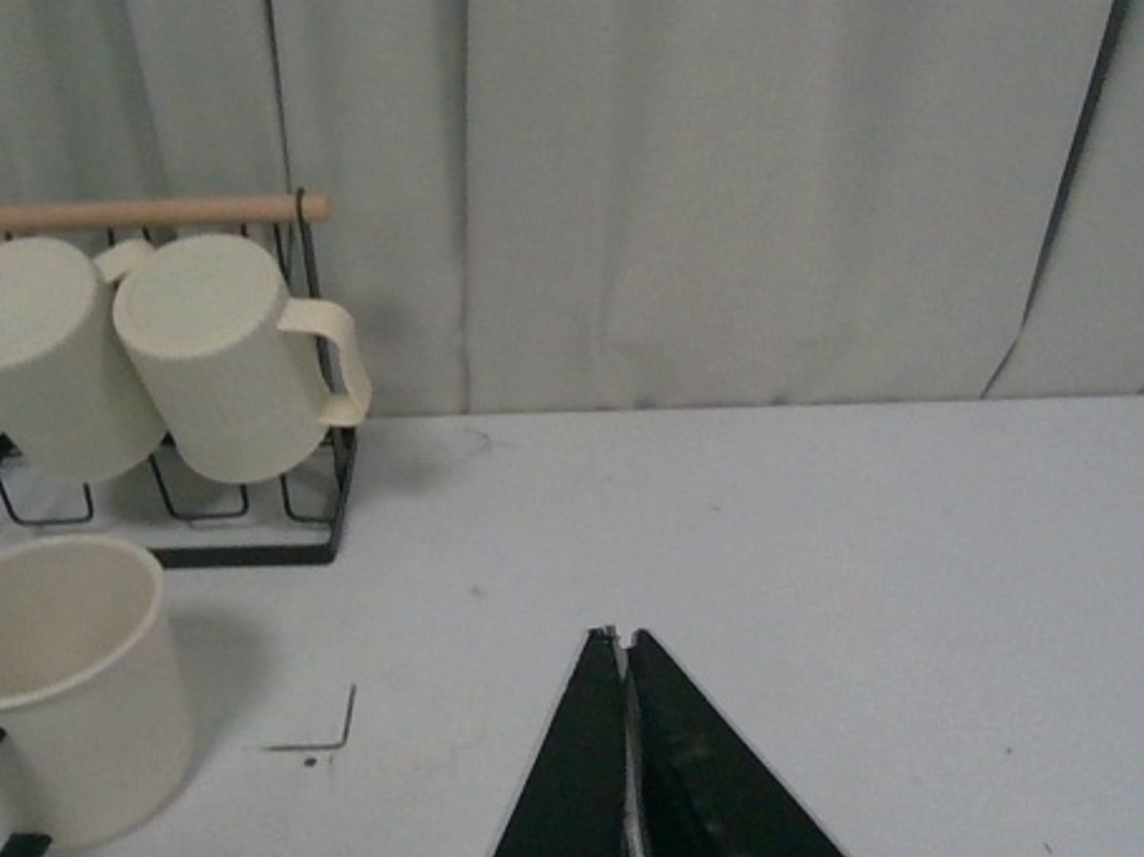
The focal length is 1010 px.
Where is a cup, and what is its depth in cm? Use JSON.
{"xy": [38, 657], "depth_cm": 41.3}
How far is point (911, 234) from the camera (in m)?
0.573
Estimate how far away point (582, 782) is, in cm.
7.6
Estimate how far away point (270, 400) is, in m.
0.457
